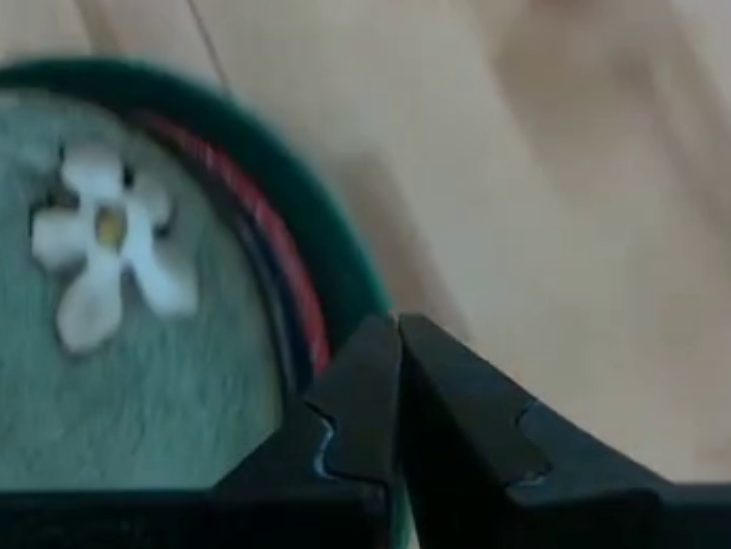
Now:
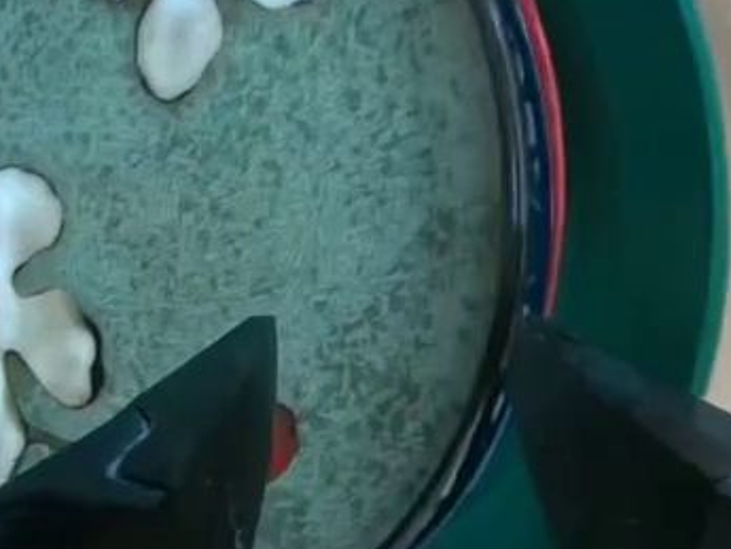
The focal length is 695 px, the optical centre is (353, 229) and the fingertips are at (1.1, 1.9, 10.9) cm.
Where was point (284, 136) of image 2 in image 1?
[152, 404]
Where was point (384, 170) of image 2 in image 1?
[214, 446]
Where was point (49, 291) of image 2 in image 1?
out of view
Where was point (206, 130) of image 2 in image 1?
[96, 383]
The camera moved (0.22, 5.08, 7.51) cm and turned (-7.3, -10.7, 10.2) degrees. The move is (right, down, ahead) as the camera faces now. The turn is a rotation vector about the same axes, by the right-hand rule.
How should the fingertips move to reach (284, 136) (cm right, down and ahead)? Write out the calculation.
Match in image 1: (152, 404)
Lens distortion: small
Corrected for the turn = (152, 404) rotated by (7.3, 10.7, -10.2) degrees = (314, 328)
Shift in y = 328 - 136 = 192 px
Pixels from centre = 328 - 229 = 99 px
Depth = (focal length * move down - pixels from centre * move ahead) / shift = (695 * 5.08 - 99 * 7.51) / 192 = (3530.6 - 743.49) / 192 = 2787.11 / 192 = 14.5 cm
Right of the camera = (x - centre x) * depth / focal length = (284 - 353) * 14.5 / 695 = -1.4 cm
Down from the camera = (y - centre y) * depth / focal length = (136 - 229) * 14.5 / 695 = -1.9 cm
From the fingertips = (right, down, depth) - fingertips = (-1.4, -1.9, 14.5) - (1.1, 1.9, 10.9) = (-2.5, -3.8, 3.6) cm
Between the fingers? no
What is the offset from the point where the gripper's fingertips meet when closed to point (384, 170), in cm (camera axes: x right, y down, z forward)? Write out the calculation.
Match in image 1: (214, 446)
Lens distortion: small
Corrected for the turn = (214, 446) rotated by (7.3, 10.7, -10.2) degrees = (378, 359)
Shift in y = 359 - 170 = 189 px
Pixels from centre = 359 - 229 = 130 px
Depth = (focal length * move down - pixels from centre * move ahead) / shift = (695 * 5.08 - 130 * 7.51) / 189 = (3530.6 - 976.3) / 189 = 2554.3 / 189 = 13.5 cm
Right of the camera = (x - centre x) * depth / focal length = (384 - 353) * 13.5 / 695 = 0.6 cm
Down from the camera = (y - centre y) * depth / focal length = (170 - 229) * 13.5 / 695 = -1.1 cm
From the fingertips = (right, down, depth) - fingertips = (0.6, -1.1, 13.5) - (1.1, 1.9, 10.9) = (-0.5, -3.0, 2.6) cm
Between the fingers? no
